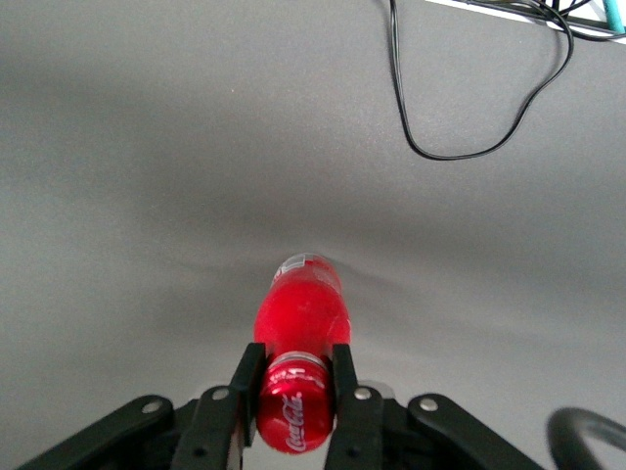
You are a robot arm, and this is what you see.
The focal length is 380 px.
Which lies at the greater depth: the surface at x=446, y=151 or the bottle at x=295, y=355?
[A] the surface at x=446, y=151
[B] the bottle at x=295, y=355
A
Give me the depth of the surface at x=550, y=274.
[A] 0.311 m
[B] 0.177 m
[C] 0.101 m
A
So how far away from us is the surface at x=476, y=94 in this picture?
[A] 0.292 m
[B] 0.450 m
A
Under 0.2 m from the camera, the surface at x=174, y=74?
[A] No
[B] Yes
A
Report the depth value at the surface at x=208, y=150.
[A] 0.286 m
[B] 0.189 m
A
